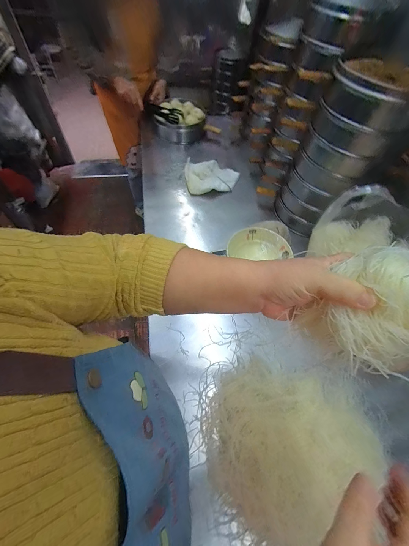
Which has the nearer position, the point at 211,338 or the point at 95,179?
the point at 211,338

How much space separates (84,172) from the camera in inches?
79.73

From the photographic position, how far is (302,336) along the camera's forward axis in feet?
2.054

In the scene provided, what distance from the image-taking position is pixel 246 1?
141.0 centimetres

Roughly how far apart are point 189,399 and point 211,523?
0.666ft

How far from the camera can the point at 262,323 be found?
2.043ft

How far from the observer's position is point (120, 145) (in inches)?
51.50

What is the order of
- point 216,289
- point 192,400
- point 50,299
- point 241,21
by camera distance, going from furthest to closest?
point 241,21
point 192,400
point 216,289
point 50,299

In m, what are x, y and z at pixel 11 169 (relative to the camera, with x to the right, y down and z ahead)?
(-1.175, -0.627, 1.385)

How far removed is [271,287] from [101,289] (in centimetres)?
17.8

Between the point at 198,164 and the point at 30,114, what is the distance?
1.549 metres

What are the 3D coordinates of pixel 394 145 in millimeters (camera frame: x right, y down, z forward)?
(443, -295, 530)

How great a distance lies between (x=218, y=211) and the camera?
2.741 ft

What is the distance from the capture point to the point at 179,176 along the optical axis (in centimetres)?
90.3

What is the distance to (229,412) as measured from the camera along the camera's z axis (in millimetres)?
468

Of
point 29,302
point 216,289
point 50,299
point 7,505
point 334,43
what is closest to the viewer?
point 7,505

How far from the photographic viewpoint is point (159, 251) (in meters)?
0.279

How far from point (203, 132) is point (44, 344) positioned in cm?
112.8

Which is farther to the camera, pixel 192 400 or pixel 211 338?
pixel 211 338

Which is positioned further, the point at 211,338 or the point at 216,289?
the point at 211,338

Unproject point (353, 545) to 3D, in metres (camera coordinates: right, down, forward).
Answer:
(0.117, 0.213, 0.179)

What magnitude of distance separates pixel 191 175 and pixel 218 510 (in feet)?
3.136

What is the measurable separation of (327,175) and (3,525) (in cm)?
78.4
